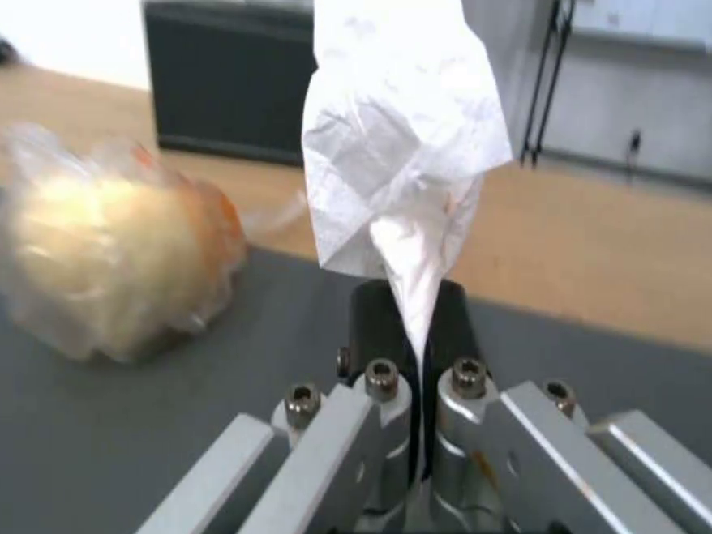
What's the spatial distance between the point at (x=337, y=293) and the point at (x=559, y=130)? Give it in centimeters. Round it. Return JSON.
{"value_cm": 262}
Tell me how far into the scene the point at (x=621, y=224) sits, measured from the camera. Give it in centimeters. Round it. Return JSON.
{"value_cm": 38}
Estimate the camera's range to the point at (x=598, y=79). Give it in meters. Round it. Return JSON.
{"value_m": 2.27}
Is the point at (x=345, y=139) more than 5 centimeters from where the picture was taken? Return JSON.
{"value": true}
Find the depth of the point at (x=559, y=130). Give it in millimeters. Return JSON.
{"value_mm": 2422}
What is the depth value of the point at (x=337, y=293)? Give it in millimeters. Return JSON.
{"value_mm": 226}
